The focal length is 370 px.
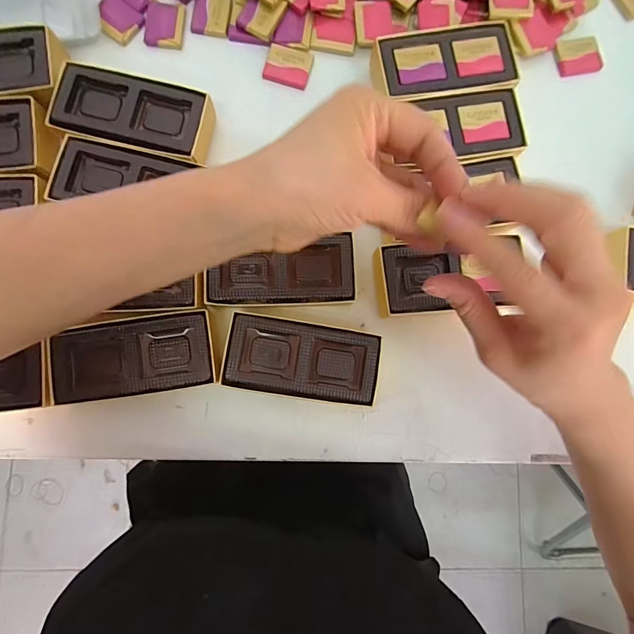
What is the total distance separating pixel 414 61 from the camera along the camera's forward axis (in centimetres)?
30.4

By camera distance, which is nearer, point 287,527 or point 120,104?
point 120,104

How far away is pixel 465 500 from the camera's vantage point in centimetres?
99.4

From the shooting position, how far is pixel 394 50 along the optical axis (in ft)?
0.994

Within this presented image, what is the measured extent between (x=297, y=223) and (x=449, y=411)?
0.212m

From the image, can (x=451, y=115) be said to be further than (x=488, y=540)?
No

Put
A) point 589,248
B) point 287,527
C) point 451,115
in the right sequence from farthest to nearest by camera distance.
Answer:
1. point 287,527
2. point 451,115
3. point 589,248

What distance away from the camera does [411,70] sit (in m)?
0.303

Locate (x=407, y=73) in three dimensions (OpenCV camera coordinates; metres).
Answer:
(0.075, -0.201, 0.302)

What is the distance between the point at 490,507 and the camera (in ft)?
3.285

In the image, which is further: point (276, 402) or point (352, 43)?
point (352, 43)

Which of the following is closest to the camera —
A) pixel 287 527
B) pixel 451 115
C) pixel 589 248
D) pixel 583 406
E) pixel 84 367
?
pixel 589 248

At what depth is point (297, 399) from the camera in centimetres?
30.1

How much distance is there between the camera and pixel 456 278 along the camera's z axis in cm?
19.7

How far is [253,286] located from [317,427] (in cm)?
12.5

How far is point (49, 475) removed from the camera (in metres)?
0.960

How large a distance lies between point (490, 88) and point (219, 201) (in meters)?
0.268

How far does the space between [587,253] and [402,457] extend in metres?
0.204

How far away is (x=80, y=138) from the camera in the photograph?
0.282 meters

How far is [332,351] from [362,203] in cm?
13.1

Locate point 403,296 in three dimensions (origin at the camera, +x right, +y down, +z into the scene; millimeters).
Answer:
(66, -16, 281)

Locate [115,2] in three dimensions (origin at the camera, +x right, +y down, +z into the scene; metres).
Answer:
(-0.175, -0.275, 0.320)

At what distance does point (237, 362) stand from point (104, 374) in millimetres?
97
